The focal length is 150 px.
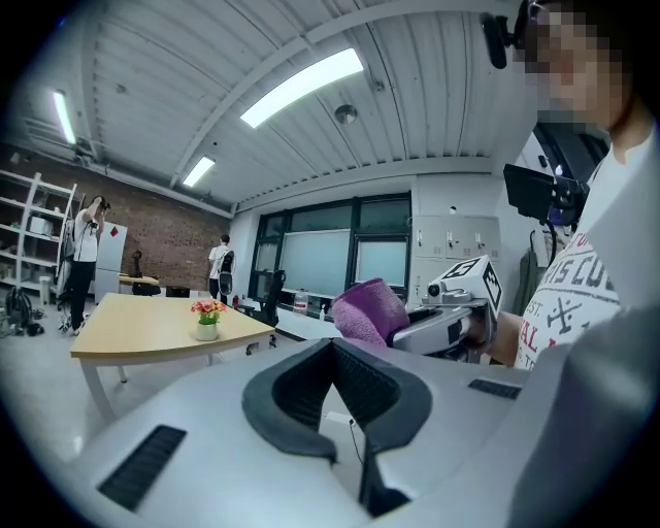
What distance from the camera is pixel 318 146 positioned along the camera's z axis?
1981 millimetres

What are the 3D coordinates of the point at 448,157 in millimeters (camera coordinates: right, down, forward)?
(1710, -1543, 1682)

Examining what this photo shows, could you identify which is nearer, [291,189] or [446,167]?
[446,167]

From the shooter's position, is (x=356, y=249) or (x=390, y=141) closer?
(x=390, y=141)

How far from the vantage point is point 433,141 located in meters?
1.520

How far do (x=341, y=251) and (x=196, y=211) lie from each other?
406.3 centimetres

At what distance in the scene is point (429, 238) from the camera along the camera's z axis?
142.3 centimetres

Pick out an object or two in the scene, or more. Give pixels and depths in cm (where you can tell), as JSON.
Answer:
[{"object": "small white pot", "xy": [207, 331], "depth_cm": 61.9}, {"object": "cloth", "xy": [368, 308]}]

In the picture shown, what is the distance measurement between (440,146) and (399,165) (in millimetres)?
660

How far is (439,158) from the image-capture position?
5.713 feet

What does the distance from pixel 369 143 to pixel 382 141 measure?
0.568 ft

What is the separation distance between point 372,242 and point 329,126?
6.068 feet

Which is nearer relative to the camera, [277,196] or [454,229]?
[454,229]

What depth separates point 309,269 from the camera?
3101 mm

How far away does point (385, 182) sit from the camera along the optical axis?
2.200 metres

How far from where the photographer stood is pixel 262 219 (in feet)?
13.238

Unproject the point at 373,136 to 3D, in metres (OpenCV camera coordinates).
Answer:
(0.570, -1.666, 1.677)

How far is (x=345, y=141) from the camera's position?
1827 mm
